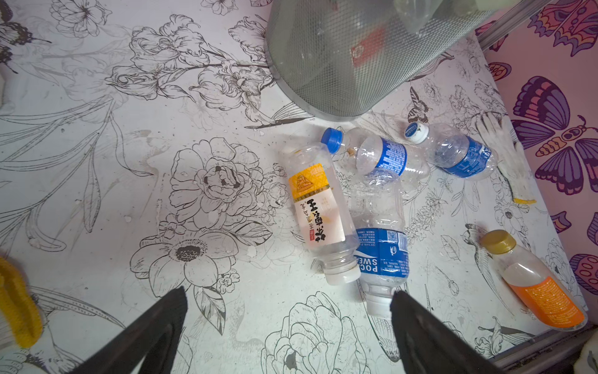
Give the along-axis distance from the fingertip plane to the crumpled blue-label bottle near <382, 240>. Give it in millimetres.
127mm

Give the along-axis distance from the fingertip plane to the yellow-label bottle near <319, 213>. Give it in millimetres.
141mm

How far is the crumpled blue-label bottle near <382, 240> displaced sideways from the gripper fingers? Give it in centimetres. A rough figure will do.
Right 11cm

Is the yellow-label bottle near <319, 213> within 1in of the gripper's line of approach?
No

